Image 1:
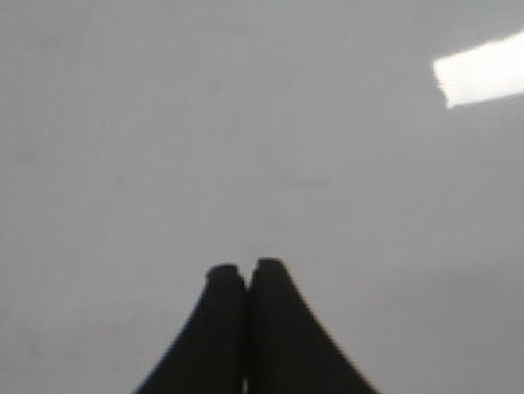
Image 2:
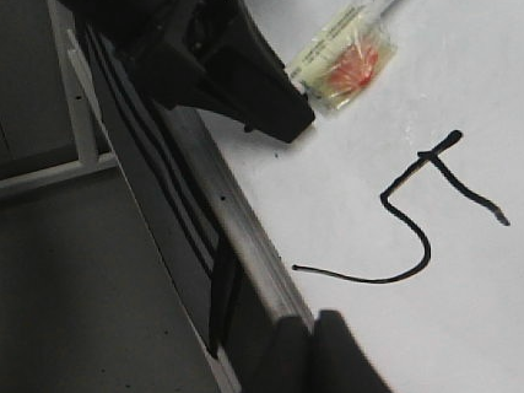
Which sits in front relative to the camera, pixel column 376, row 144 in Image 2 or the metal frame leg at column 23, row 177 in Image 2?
Pixel column 376, row 144 in Image 2.
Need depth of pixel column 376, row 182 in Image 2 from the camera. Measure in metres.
0.292 m.
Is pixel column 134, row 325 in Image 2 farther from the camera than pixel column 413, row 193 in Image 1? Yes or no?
Yes.
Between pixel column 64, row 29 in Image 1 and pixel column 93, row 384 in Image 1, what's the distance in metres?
0.204 m.
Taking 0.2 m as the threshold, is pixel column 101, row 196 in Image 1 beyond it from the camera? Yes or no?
Yes.
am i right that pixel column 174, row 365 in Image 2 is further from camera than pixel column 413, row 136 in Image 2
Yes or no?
Yes.
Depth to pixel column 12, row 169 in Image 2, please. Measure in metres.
1.332 m.
